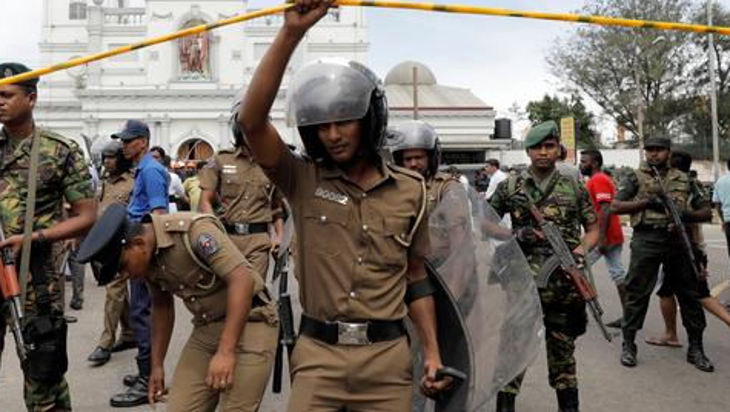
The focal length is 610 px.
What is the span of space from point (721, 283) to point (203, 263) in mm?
9611

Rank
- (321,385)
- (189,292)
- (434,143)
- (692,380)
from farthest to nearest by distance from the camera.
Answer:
1. (692,380)
2. (434,143)
3. (189,292)
4. (321,385)

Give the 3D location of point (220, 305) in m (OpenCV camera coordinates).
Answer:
(-0.59, 0.40, 2.42)

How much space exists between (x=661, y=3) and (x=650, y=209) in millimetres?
32354

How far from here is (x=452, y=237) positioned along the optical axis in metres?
2.73

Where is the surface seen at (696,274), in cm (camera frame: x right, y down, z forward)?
(278, 59, 556)

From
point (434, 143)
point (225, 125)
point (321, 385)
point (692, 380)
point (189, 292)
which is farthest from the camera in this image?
point (225, 125)

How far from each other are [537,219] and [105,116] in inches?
1423

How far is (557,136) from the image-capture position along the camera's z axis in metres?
4.03

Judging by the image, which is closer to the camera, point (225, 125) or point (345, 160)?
point (345, 160)

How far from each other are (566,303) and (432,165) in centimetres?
124

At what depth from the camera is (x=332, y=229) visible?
2.05m

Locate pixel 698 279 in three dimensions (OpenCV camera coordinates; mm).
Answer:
(2796, 634, 5564)

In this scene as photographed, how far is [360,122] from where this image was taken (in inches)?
80.7

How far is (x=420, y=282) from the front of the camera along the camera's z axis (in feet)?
7.39

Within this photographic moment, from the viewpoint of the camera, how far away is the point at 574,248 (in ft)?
13.1

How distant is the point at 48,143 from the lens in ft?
8.70

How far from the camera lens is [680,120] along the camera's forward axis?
39.0 m

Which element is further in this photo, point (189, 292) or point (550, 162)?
point (550, 162)

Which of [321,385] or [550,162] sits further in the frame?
[550,162]

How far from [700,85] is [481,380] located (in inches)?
1578

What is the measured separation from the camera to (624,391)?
4.77 meters

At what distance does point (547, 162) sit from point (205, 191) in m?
2.37
